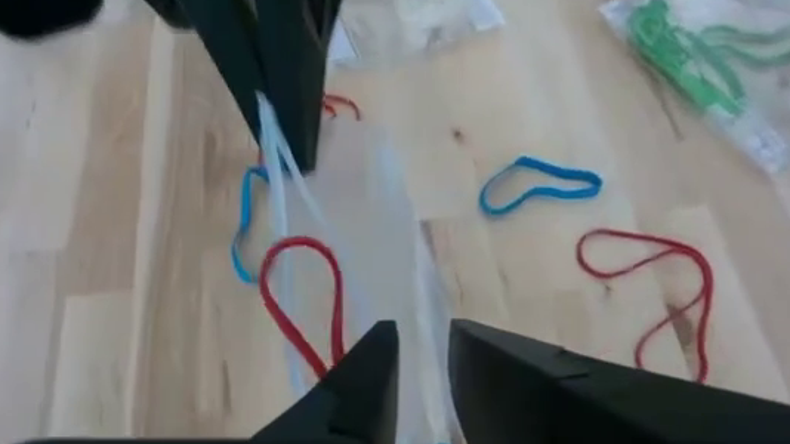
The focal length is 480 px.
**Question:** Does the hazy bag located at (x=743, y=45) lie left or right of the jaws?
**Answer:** Right

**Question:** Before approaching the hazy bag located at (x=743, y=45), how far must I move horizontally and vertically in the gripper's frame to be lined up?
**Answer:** Right: 24.1cm, up: 7.7cm

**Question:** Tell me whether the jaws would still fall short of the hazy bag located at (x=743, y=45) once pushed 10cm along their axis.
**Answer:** Yep

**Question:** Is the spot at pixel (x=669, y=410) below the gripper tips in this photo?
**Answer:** Yep

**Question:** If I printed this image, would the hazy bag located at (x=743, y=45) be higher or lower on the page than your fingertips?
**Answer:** Higher

